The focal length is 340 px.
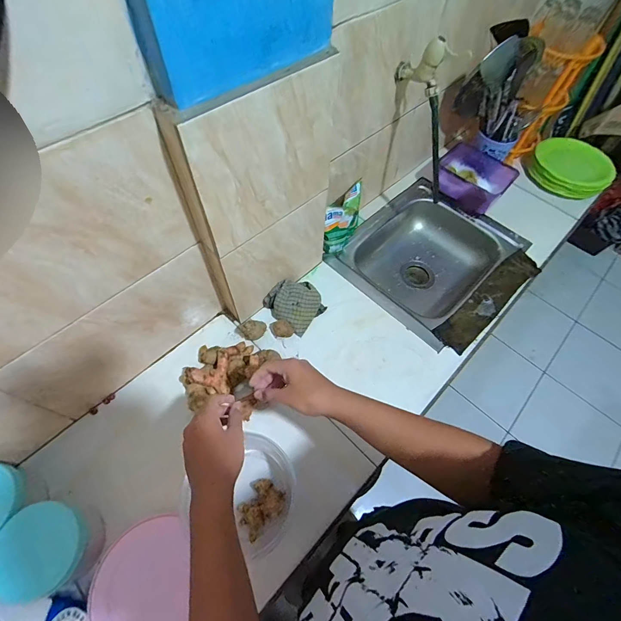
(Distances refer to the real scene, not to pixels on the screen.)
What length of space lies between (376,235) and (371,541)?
2.848ft

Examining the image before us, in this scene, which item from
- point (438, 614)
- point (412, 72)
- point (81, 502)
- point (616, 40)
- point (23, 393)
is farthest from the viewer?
point (616, 40)

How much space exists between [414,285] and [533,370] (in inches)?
44.93

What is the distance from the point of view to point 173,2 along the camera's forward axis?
0.333 metres

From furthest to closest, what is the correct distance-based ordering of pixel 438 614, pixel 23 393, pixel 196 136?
pixel 23 393
pixel 196 136
pixel 438 614

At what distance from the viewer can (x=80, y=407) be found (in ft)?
2.248

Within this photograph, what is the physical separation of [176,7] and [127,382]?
67.1 centimetres

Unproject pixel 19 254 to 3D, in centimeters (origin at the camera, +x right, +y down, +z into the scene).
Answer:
(-36.0, -6.9, 41.6)

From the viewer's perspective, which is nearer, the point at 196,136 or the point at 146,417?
the point at 196,136

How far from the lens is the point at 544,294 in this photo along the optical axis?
1.817 m

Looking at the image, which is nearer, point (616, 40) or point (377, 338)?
point (377, 338)

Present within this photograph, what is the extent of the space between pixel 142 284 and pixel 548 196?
1.209 meters

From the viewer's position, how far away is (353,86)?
65.8 centimetres

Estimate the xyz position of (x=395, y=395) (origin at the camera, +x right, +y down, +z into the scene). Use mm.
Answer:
(195, 196, 777)

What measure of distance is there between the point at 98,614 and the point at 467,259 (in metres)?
1.155

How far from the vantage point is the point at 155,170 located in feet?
1.546

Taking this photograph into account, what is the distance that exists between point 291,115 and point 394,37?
32.9 cm

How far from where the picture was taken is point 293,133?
538 mm

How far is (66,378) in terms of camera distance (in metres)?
0.611

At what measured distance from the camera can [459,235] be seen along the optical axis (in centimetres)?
106.4

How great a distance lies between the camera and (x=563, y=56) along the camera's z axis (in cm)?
90.8

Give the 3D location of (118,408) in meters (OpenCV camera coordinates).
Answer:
(-0.412, 0.210, 0.721)

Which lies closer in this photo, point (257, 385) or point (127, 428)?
point (257, 385)
